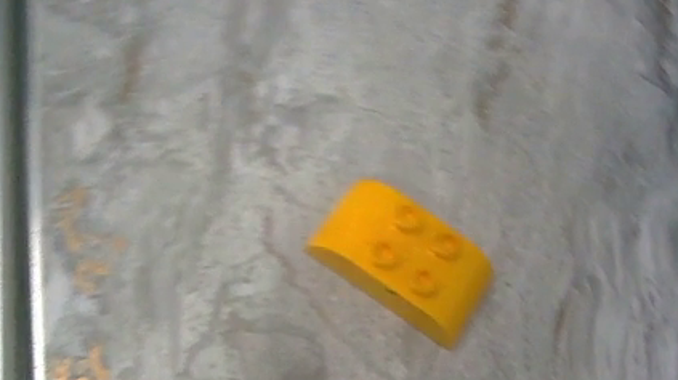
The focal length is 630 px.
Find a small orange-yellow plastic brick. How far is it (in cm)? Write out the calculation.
Location: (382, 241)
Edges: (335, 209), (476, 306)
Span in pixels = sqrt((476 - 335)**2 + (306 - 209)**2) = 171 px
Actual span ~ 6.0 cm
Distance = focal length * actual span / span in pixels = 630 * 6.0 / 171 = 22.1 cm
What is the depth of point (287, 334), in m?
0.214
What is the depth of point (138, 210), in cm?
21.3
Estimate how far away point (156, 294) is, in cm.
20.7
